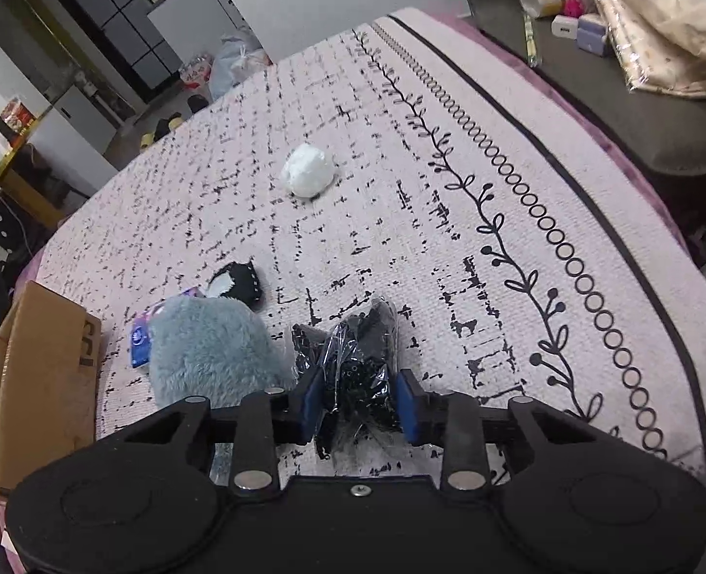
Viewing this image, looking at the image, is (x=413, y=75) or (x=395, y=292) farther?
(x=413, y=75)

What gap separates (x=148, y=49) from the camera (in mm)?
2310

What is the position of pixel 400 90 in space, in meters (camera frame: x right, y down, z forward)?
(0.046, -0.197, 0.324)

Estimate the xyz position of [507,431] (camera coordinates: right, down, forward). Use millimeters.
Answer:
(39, 37, 81)

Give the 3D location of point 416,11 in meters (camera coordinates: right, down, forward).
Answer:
(0.089, -0.399, 0.409)

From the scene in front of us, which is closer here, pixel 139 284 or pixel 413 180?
pixel 413 180

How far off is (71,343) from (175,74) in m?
3.342

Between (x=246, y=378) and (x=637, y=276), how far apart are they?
20.2cm

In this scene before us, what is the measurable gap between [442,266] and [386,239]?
4.8 centimetres

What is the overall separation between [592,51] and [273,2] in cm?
126.4

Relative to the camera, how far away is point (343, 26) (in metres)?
1.195

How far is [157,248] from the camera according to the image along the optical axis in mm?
366

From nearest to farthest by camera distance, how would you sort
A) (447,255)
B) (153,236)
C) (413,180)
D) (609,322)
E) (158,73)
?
(609,322) → (447,255) → (413,180) → (153,236) → (158,73)

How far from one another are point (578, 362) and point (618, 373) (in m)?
0.022

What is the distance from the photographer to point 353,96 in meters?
0.353

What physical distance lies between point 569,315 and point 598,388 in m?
0.040

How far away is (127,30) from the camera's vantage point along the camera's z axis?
2.085 metres

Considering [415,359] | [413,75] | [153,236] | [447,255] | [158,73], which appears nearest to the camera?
[415,359]

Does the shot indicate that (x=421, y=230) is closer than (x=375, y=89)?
Yes

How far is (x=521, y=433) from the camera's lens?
7.2 centimetres

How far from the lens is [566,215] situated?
0.588 feet

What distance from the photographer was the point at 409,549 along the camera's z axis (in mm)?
41

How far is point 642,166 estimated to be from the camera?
0.203 meters
